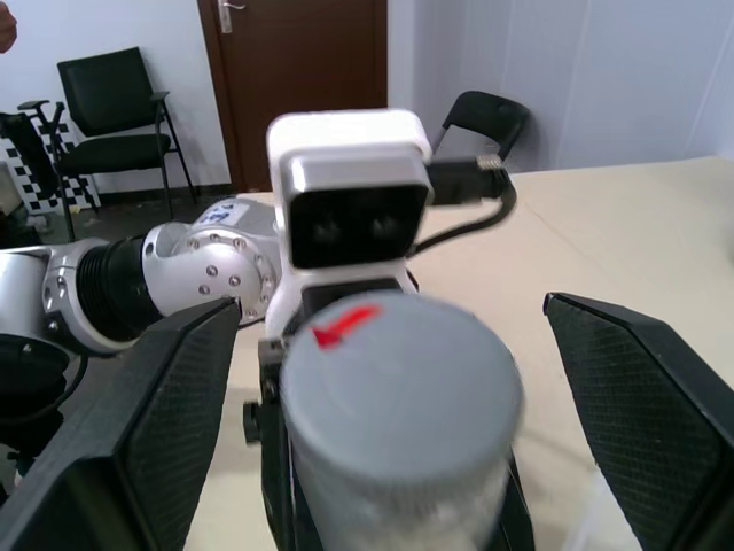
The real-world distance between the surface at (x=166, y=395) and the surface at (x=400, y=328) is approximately 4.2 cm.
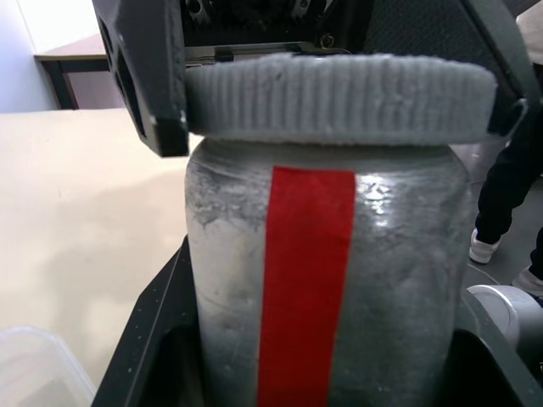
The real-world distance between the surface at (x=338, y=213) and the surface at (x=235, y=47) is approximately 7.8 cm.
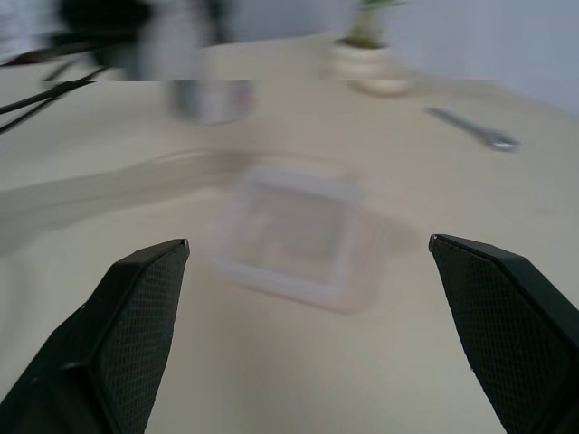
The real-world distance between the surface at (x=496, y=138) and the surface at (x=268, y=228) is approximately 38.2 cm.
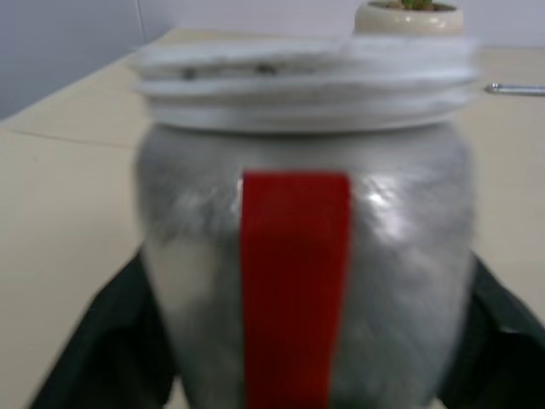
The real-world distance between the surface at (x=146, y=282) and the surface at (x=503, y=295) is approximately 7.2 cm.
